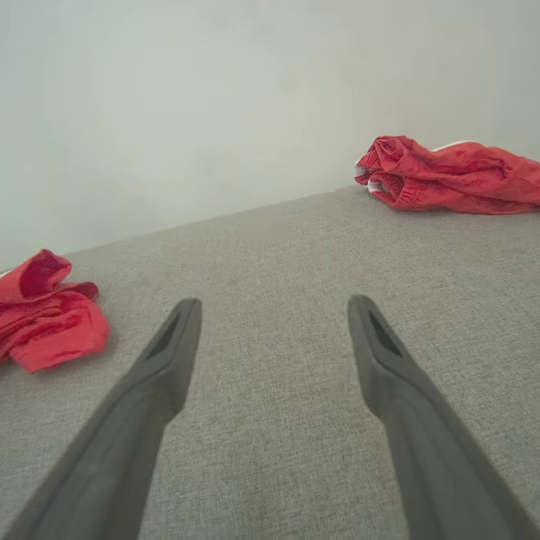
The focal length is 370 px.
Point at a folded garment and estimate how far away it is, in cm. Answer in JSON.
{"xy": [460, 175], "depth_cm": 31.9}
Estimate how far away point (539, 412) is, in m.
0.17
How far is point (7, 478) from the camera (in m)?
0.18
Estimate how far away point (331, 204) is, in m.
0.41
